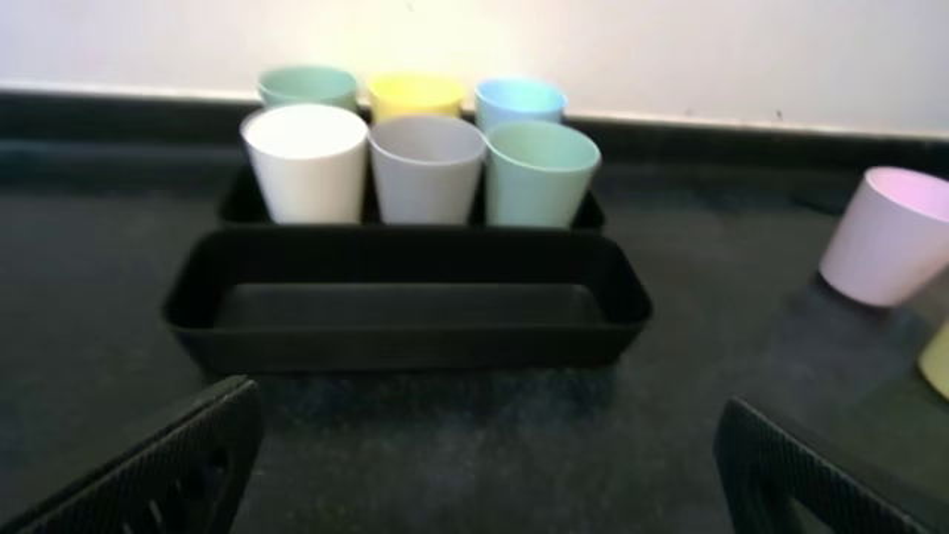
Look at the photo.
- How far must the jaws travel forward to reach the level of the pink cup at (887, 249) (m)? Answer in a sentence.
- Measured along the approach axis, the fingertips are short of the pink cup at (887, 249) by 0.263 m.
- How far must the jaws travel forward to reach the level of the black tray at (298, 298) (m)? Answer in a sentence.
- Measured along the approach axis, the fingertips are short of the black tray at (298, 298) by 0.191 m.
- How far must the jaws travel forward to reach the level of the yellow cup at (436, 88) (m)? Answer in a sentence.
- Measured along the approach axis, the fingertips are short of the yellow cup at (436, 88) by 0.390 m.
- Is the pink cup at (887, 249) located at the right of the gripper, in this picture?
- yes
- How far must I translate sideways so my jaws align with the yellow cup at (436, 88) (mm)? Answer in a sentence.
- Compared with the fingertips, the yellow cup at (436, 88) sits off to the side by 50 mm to the left.
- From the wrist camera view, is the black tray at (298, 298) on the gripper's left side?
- yes
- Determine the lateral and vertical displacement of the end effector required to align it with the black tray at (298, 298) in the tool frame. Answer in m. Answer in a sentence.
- To center the black tray at (298, 298) on the tool axis, the gripper moves 0.120 m to the left and 0.082 m down.
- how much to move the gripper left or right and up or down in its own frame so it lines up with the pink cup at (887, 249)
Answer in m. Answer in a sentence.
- In the gripper's own frame, pointing the fingers straight at the pink cup at (887, 249) calls for a shift of 0.290 m to the right and 0.068 m down.
